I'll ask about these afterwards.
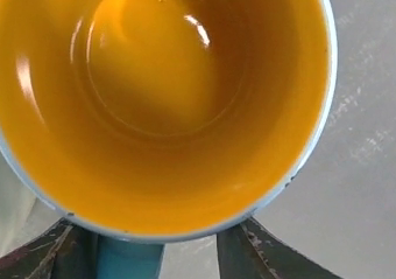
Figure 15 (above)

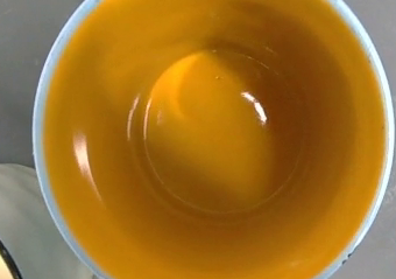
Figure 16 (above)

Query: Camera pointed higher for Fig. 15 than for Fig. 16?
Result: no
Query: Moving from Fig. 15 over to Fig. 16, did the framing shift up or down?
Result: up
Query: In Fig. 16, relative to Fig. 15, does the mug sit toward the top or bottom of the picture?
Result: bottom
